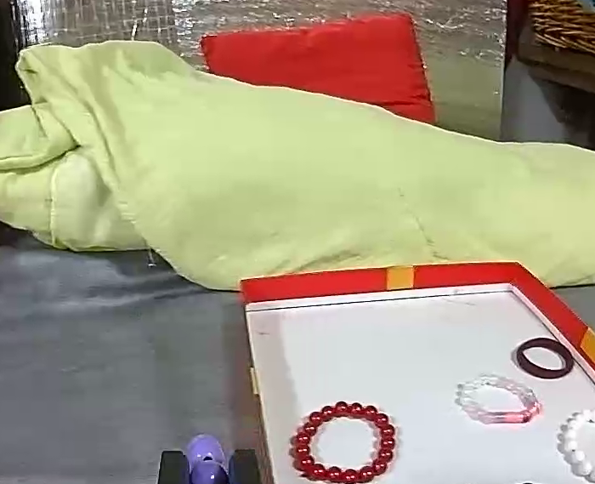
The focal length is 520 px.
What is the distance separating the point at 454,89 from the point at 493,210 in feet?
2.058

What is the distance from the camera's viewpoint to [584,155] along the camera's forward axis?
60.6cm

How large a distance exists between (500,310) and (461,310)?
0.125ft

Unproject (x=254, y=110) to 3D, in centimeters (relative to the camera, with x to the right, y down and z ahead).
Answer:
(-3.6, -12.1, 46.8)

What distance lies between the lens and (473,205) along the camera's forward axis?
1.600ft

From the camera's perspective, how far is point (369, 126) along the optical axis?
1.607ft

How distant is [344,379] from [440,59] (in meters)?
0.861

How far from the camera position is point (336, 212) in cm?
46.0

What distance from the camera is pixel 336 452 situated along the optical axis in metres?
0.290

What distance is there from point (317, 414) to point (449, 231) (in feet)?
0.804

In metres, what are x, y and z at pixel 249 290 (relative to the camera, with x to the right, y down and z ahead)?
(-0.039, 0.040, 0.424)

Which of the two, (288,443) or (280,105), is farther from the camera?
(280,105)

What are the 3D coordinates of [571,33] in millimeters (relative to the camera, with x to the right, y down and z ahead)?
(484, -372, 765)

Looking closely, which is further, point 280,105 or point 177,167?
point 280,105

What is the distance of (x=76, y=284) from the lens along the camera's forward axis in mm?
470

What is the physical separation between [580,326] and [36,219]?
473mm

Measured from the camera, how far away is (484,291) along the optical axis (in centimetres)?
46.8

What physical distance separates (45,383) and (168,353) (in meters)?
0.098

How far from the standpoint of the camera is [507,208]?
490mm

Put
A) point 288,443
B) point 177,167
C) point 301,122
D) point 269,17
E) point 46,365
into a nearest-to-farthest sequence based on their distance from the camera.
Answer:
point 288,443, point 46,365, point 177,167, point 301,122, point 269,17

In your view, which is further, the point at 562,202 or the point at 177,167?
the point at 562,202

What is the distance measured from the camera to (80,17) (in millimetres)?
884

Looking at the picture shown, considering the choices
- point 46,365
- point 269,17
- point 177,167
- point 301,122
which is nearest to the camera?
point 46,365
